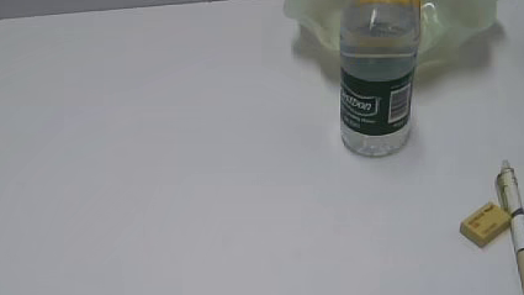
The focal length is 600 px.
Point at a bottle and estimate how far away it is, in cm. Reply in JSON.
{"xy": [379, 33], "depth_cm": 43.2}
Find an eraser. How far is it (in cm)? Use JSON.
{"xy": [488, 220], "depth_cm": 44.3}
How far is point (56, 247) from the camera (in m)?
0.46
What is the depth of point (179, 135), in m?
0.54
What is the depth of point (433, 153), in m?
0.51
